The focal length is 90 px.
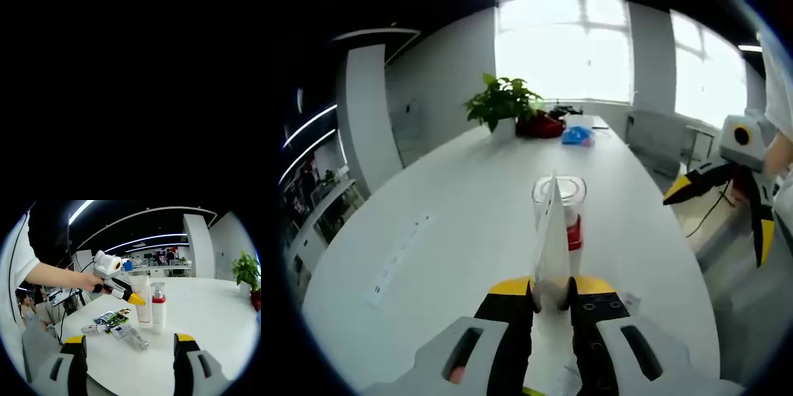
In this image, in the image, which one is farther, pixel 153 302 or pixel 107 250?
pixel 107 250

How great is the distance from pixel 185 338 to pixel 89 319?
463 millimetres

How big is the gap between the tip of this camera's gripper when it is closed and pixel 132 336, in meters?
0.133

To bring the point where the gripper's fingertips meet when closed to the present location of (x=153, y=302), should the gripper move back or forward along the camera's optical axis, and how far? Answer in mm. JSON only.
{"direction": "forward", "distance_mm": 98}

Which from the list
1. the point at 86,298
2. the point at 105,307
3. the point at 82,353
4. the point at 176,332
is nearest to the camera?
the point at 82,353

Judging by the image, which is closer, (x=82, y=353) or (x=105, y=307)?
(x=82, y=353)

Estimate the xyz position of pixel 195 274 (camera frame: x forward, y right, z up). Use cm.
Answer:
(192.5, 196.3, 69.7)

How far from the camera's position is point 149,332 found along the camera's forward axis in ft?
0.917

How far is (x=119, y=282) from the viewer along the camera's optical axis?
27.0 centimetres

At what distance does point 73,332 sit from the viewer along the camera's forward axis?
325 mm

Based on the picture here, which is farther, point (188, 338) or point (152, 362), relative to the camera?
point (152, 362)

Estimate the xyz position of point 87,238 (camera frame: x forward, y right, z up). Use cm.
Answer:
(284.0, -193.7, 269.6)

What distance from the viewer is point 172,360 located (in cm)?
15.6

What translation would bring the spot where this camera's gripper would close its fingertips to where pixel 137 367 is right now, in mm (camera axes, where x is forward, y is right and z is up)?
(34, 8, -123)

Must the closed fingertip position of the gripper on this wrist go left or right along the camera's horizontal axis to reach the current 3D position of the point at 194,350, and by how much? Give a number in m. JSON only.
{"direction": "right", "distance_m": 0.050}

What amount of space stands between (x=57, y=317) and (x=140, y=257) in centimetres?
552.5

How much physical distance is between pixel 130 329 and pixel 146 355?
0.101 metres

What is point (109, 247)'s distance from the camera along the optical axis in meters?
4.724

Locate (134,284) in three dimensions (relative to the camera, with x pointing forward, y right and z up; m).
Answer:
(0.239, 0.012, 0.036)

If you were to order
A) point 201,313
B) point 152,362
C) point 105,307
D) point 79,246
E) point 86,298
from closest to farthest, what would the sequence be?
point 152,362 → point 201,313 → point 105,307 → point 86,298 → point 79,246

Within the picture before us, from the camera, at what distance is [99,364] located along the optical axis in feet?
0.588

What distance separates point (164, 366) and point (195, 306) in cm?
33.2

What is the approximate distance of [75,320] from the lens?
44.2 cm

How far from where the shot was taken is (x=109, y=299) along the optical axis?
659 millimetres

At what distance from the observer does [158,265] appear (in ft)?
12.408

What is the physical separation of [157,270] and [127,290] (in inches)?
88.52

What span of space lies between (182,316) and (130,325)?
22.0 cm
